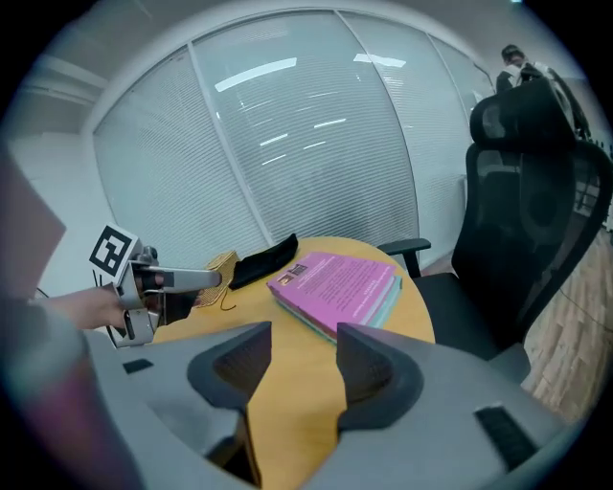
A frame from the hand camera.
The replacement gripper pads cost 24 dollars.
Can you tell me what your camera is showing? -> A gripper's two dark jaws point towards a round yellowish table with a pink-covered book on it, with a black mesh office chair to the right and a glass partition behind.
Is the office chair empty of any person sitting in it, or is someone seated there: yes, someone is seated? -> No, it's empty.
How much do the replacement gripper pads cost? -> 24 dollars
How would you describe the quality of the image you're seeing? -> It is a wide fisheye view with dark corners and somewhat soft detail.
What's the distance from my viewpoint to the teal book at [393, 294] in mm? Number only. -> 230
